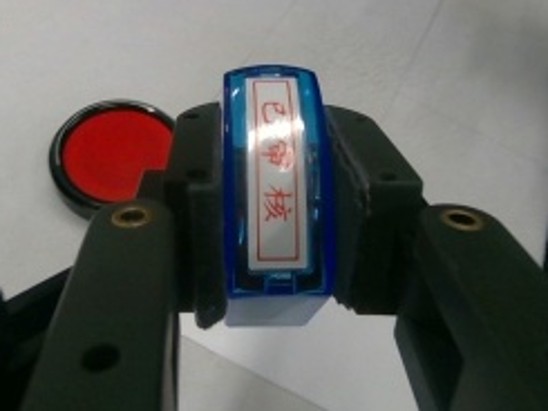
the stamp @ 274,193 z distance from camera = 10 centimeters
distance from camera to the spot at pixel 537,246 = 27 centimeters
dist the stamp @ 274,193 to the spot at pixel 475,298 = 5 centimeters
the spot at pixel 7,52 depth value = 27 centimeters
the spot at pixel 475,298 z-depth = 6 centimeters
